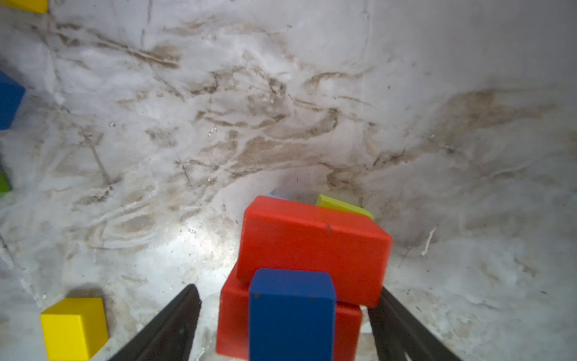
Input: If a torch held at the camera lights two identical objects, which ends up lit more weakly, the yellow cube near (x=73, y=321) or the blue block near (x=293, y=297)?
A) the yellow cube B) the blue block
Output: A
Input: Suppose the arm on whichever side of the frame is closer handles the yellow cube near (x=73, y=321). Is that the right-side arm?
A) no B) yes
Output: A
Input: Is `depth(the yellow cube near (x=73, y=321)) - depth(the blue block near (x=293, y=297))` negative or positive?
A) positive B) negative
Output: A
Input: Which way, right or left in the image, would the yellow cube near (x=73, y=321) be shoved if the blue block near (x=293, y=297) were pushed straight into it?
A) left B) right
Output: A
